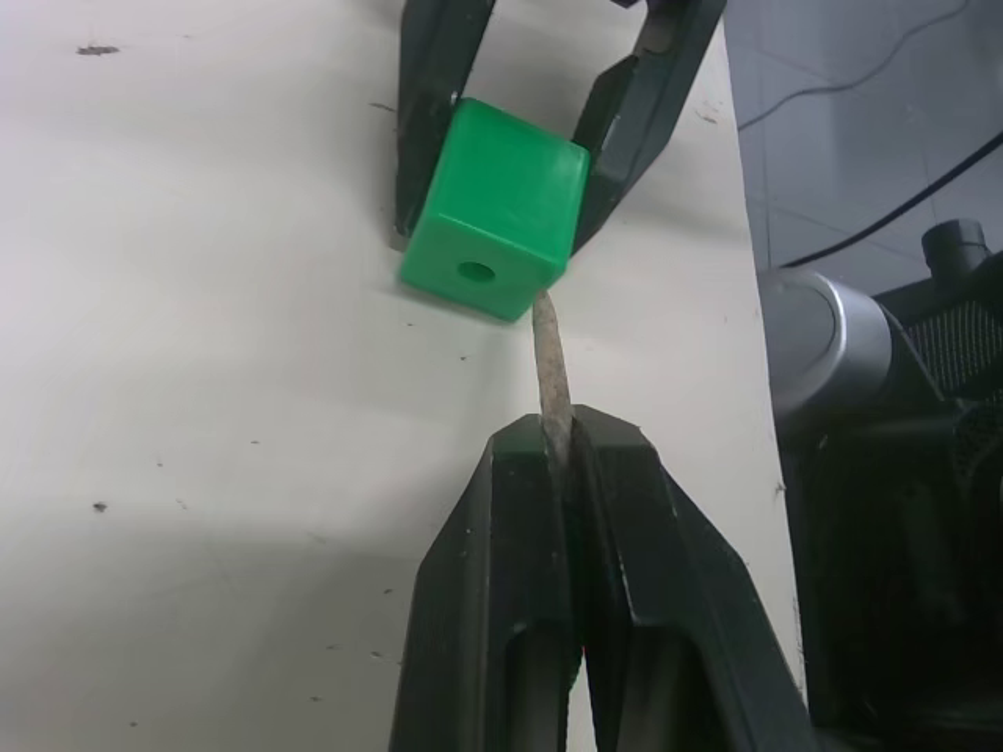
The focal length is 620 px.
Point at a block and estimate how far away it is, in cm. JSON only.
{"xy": [492, 238], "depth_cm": 11.2}
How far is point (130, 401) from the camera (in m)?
0.11
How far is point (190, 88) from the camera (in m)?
0.14
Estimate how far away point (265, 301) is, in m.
0.12
